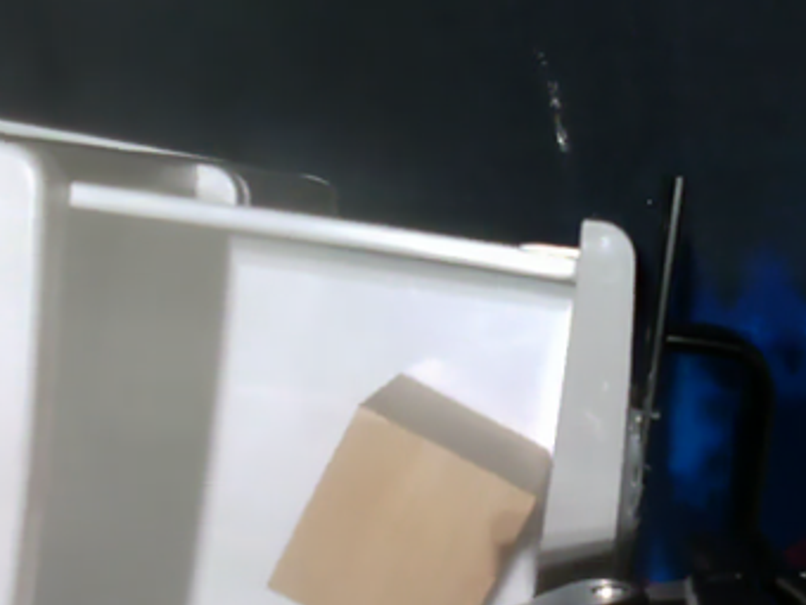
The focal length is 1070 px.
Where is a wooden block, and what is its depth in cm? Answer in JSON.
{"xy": [432, 485], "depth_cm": 25.3}
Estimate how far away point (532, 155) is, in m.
0.397
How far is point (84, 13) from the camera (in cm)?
40.6
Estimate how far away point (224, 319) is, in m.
0.302
